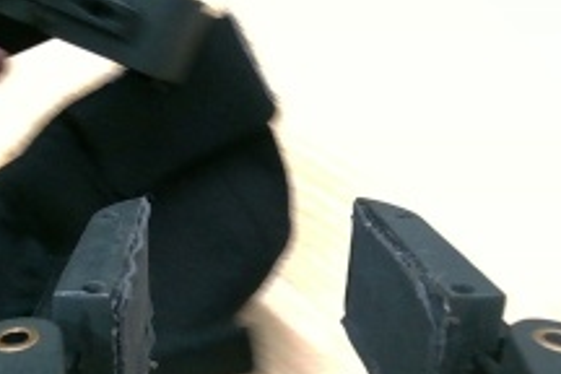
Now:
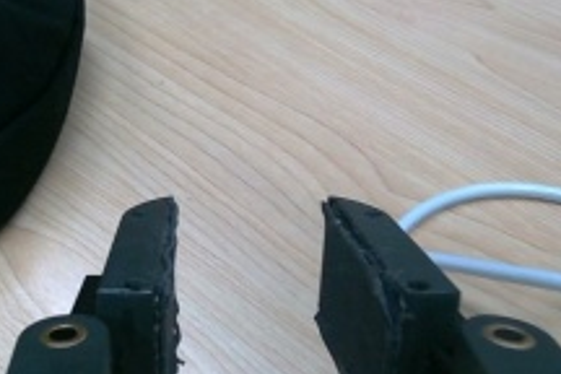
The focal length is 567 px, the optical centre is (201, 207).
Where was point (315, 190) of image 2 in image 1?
hidden
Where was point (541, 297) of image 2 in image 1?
out of view
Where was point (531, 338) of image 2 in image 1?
on the gripper
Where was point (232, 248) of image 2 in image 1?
out of view
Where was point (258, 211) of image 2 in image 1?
out of view
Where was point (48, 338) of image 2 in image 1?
on the gripper
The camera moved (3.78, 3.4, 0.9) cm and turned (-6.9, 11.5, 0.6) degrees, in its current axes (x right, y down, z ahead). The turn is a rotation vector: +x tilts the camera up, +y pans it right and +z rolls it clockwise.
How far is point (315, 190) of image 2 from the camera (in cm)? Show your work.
Same point in image 1: hidden, so can't triangulate
Estimated depth: about 22.7 cm
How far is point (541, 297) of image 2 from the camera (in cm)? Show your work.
Same point in image 1: out of view, so can't triangulate
Estimated depth: about 19.3 cm
